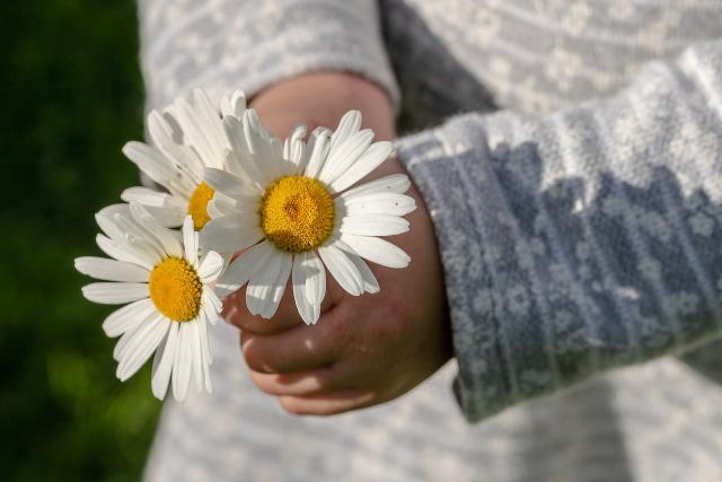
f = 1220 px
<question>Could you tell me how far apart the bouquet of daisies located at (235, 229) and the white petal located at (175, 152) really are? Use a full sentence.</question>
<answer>From the bouquet of daisies located at (235, 229) to the white petal located at (175, 152) it is 3.4cm.</answer>
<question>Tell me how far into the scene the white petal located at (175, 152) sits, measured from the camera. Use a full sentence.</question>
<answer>Relative to the camera, the white petal located at (175, 152) sits at a depth of 31.4cm.</answer>
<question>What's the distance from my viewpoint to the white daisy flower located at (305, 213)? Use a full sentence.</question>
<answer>In this image, the depth of the white daisy flower located at (305, 213) is roughly 29.7cm.</answer>
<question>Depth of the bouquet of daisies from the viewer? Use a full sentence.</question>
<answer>Along the camera's viewing axis, the bouquet of daisies is 29.3cm out.</answer>
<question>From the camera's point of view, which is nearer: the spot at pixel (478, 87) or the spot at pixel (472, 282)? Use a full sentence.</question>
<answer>Measured from the camera, the closer of the spot at pixel (478, 87) and the spot at pixel (472, 282) is the spot at pixel (472, 282).</answer>
